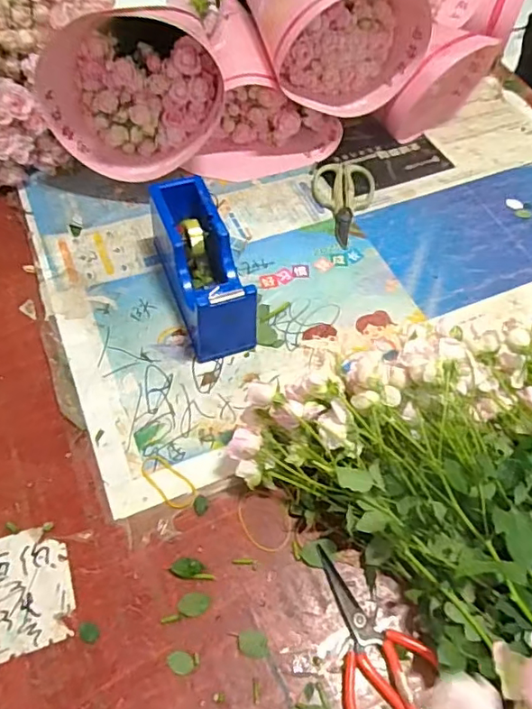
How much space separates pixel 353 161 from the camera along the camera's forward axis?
862mm

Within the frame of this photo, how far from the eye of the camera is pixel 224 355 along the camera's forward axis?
655 mm

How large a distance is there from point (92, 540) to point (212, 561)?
0.12m

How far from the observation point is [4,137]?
0.72m

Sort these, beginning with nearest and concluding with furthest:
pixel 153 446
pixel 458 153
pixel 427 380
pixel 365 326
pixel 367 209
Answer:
pixel 427 380 < pixel 153 446 < pixel 365 326 < pixel 367 209 < pixel 458 153

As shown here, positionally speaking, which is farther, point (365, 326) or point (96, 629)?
point (365, 326)

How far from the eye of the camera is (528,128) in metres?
0.94

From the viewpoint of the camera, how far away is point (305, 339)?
0.68 m

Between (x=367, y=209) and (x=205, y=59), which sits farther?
(x=367, y=209)

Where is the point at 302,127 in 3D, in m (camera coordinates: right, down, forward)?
(0.059, -0.365, 0.867)

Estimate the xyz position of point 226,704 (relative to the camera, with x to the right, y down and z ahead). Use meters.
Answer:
(-0.034, 0.300, 0.463)

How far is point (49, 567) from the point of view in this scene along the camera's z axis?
0.52 m

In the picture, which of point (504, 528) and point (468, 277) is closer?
point (504, 528)

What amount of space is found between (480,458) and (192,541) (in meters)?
0.29

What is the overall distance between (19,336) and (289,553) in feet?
1.34

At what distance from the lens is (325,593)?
0.51 meters

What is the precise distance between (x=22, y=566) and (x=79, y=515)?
2.65 inches

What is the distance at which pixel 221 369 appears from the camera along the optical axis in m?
0.64

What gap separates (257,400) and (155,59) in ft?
1.61

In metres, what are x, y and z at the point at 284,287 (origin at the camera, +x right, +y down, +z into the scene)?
(0.025, -0.089, 0.718)

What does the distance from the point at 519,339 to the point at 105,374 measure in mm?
456

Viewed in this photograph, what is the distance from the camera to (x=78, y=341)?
643 mm

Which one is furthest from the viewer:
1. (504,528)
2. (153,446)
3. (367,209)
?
(367,209)
